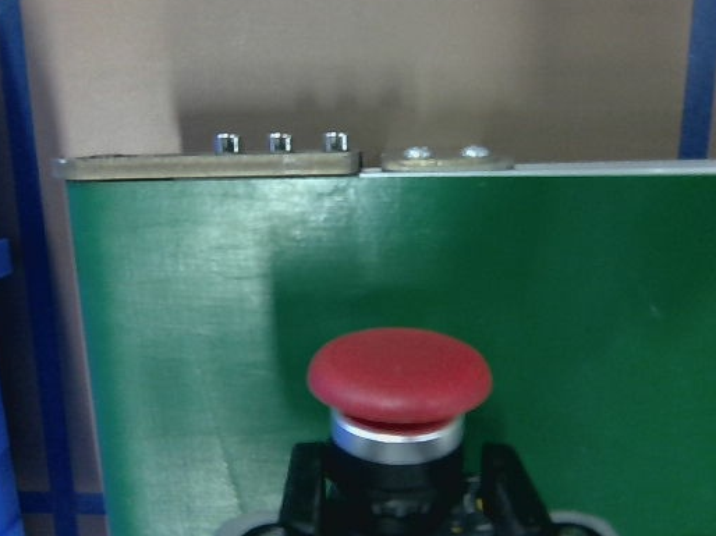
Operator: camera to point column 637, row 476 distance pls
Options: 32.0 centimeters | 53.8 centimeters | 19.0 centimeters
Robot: 19.0 centimeters
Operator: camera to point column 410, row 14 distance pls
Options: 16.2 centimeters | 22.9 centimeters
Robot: 22.9 centimeters
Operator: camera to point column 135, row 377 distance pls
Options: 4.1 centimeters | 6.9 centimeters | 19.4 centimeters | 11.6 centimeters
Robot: 19.4 centimeters
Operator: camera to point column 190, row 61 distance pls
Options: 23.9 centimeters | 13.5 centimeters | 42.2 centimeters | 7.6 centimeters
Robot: 23.9 centimeters
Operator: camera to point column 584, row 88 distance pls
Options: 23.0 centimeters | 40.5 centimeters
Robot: 23.0 centimeters
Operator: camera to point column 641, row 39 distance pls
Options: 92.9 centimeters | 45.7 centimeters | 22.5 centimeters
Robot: 22.5 centimeters
